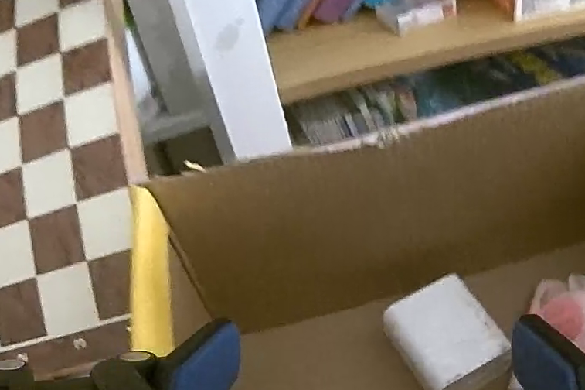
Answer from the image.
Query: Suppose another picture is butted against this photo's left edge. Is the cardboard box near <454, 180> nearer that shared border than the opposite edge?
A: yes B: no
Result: B: no
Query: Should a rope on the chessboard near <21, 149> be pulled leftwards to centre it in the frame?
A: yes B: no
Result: B: no
